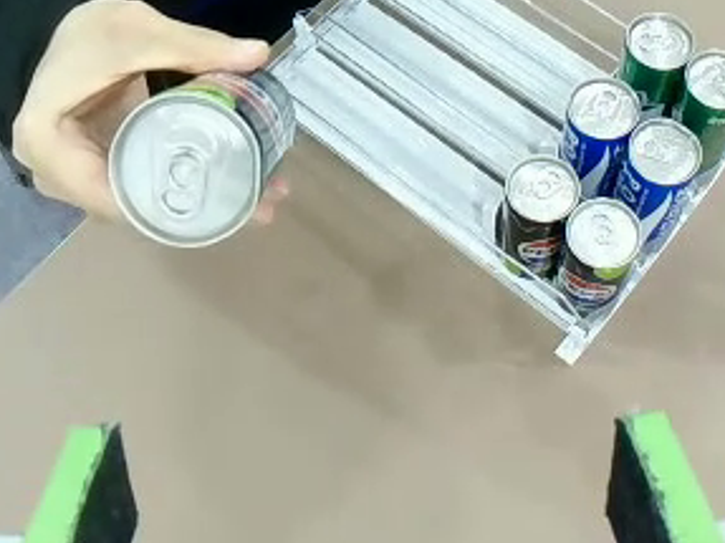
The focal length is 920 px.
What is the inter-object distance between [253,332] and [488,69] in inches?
12.15

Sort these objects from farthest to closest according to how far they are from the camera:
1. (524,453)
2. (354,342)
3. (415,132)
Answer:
(415,132)
(354,342)
(524,453)

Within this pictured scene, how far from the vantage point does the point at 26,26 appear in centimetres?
45.3

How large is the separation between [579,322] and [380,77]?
0.283 m

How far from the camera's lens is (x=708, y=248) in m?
0.713

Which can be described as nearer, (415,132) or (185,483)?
(185,483)

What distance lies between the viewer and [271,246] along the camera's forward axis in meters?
0.754

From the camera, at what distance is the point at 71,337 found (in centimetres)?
74.2

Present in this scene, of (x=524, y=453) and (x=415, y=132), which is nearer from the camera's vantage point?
(x=524, y=453)

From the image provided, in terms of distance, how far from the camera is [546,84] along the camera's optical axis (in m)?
0.775

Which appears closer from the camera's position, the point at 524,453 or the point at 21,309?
the point at 524,453

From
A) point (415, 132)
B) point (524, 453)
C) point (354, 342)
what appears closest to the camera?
point (524, 453)

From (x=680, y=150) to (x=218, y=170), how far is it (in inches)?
13.94

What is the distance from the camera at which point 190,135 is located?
0.372m

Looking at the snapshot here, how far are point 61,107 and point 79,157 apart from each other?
0.085ft

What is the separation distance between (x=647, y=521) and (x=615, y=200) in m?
0.558

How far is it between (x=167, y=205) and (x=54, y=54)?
0.117 meters

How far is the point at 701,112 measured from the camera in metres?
0.615

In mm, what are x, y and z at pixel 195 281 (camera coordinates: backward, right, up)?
(-749, -138, -10)

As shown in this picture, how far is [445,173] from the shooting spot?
0.755 metres

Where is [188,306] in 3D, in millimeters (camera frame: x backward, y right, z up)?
(-743, -144, -31)

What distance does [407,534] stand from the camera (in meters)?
0.662

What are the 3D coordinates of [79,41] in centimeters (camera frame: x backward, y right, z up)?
(-42.1, -14.0, 11.0)
